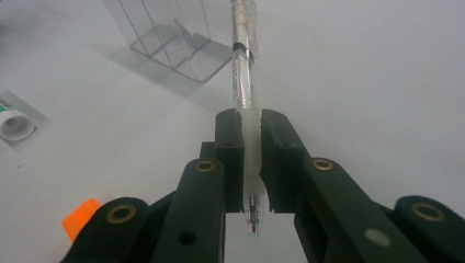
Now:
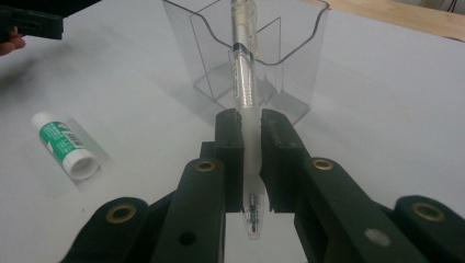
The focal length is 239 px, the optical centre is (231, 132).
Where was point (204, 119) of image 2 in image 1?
[139, 74]
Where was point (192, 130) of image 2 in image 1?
[128, 85]
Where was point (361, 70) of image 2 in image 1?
[286, 16]
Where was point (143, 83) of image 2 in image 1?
[80, 51]
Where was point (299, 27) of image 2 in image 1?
out of view
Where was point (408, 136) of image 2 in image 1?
[323, 64]
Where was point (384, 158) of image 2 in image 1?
[301, 84]
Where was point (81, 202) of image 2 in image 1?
[17, 160]
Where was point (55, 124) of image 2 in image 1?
out of view
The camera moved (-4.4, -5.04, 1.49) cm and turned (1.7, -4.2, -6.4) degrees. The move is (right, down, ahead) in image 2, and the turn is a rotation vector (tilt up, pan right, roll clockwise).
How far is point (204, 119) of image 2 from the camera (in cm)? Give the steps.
Match in image 1: (139, 74)
Lens distortion: small
Without the rotation = (139, 74) rotated by (-1.7, 4.2, 6.4) degrees = (165, 74)
Disparity in y = 74 - 119 = -45 px
Pixels from centre = 74 - 132 = -58 px
Depth = (focal length · move down - pixels from centre · move ahead) / disparity = (239 · (-5.04) - (-58) · 1.49) / (-45) = (-1204.56 - (-86.42)) / (-45) = -1118.14 / (-45) = 24.8 cm
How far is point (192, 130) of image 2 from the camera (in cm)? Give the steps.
Match in image 1: (128, 85)
Lens distortion: small
Without the rotation = (128, 85) rotated by (-1.7, 4.2, 6.4) degrees = (154, 84)
Disparity in y = 84 - 130 = -46 px
Pixels from centre = 84 - 132 = -48 px
Depth = (focal length · move down - pixels from centre · move ahead) / disparity = (239 · (-5.04) - (-48) · 1.49) / (-46) = (-1204.56 - (-71.52)) / (-46) = -1133.04 / (-46) = 24.6 cm
